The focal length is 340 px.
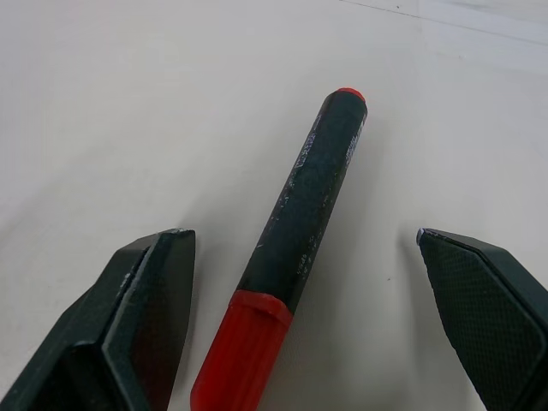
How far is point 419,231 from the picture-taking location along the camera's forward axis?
0.309 ft

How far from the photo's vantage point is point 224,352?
0.249ft

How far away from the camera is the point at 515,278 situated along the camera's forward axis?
6.5cm

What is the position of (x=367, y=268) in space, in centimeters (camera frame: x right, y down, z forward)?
(3.0, 1.9, 10.5)

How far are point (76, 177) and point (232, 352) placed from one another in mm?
79

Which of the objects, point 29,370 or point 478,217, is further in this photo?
point 478,217

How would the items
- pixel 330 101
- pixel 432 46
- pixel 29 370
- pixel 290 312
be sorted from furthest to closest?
pixel 432 46, pixel 330 101, pixel 290 312, pixel 29 370

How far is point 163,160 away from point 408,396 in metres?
0.103

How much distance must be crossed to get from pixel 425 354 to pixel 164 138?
109mm

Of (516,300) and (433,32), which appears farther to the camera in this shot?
(433,32)

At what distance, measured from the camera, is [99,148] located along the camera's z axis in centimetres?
11.8

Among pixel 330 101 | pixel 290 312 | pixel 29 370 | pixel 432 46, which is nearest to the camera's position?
pixel 29 370

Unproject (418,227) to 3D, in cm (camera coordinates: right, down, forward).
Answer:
(5.0, 0.7, 11.4)

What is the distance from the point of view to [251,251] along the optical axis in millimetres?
105

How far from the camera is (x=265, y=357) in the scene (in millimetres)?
77

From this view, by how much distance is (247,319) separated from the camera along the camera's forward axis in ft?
0.259

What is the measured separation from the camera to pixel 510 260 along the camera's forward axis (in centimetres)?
7.0

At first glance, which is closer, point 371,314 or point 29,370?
point 29,370

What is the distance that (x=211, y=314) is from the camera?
0.311 feet

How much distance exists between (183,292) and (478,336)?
0.065 metres

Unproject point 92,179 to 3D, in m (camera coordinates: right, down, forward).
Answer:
(-0.059, -0.009, 0.112)

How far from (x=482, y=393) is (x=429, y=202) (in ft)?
0.214

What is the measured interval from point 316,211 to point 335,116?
0.117ft
